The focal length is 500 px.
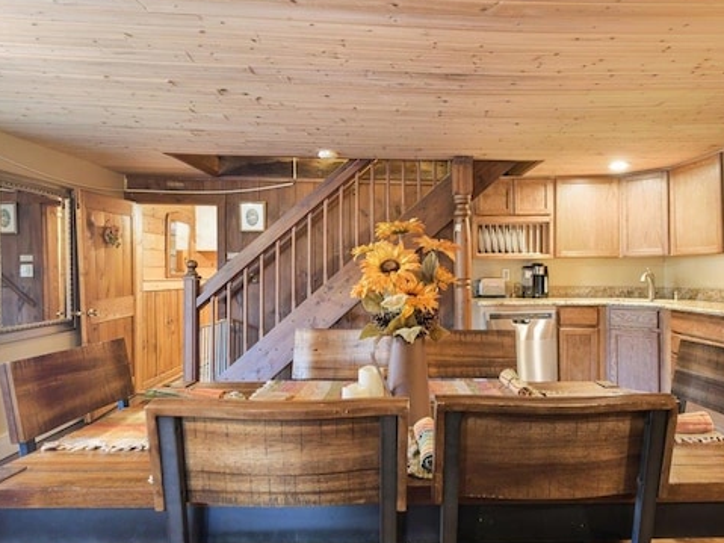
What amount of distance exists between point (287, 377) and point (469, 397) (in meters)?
3.37

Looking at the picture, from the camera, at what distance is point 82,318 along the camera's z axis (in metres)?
4.19

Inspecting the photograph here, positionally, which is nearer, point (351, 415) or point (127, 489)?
point (351, 415)

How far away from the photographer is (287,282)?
14.6 ft

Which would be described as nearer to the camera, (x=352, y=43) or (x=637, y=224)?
(x=352, y=43)

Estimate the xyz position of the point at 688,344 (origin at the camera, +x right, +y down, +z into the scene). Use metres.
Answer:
(1.17, 0.26, 1.71)

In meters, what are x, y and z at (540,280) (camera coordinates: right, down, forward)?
(1.83, 0.09, 5.00)

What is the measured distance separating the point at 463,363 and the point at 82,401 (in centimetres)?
140

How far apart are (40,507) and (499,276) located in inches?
183

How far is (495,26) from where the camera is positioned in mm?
1875

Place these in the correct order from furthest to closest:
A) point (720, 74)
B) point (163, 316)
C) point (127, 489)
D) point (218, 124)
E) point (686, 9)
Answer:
point (163, 316)
point (218, 124)
point (720, 74)
point (686, 9)
point (127, 489)

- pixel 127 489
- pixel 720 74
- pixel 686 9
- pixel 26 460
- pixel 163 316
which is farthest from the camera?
pixel 163 316

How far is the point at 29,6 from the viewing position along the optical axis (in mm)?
1862

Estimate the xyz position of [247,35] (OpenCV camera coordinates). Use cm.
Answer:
(-44, -93, 202)

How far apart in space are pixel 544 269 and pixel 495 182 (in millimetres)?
1103

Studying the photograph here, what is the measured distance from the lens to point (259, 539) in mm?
1008

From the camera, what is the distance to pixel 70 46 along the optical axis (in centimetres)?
217

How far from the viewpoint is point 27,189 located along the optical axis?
3.83m

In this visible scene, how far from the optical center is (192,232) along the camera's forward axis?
23.3ft

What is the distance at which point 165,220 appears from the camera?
6.36 m

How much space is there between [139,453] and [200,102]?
211 cm

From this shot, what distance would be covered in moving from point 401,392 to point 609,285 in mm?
4404
